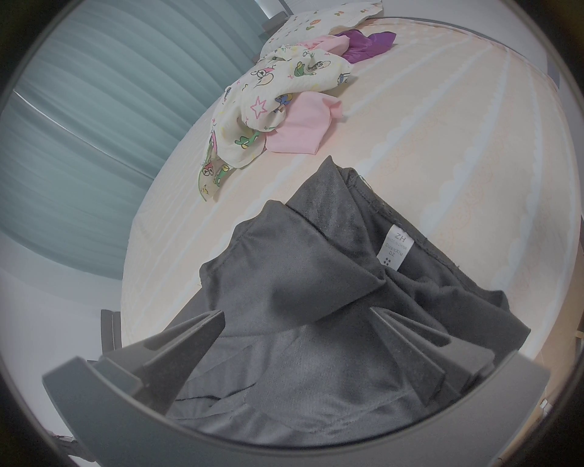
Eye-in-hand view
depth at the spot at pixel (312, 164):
17.3 cm.
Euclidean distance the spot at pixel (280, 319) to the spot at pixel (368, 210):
11.4 cm.
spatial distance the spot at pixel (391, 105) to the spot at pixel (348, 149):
9.8 cm.
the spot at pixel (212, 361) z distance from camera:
13.9 cm.
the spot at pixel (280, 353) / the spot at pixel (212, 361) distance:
10.7 cm.
